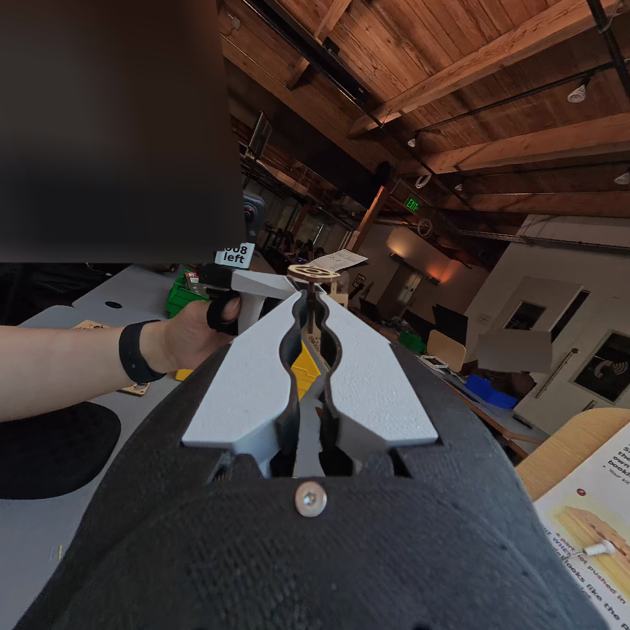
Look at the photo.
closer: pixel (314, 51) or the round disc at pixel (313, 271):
round disc at pixel (313, 271)
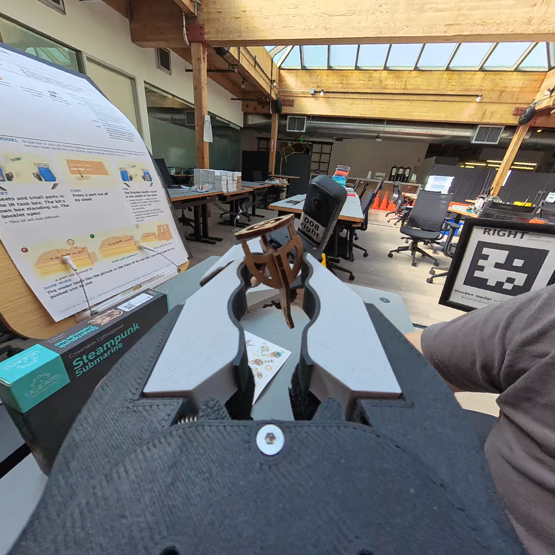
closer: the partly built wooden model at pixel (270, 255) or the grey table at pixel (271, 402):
partly built wooden model
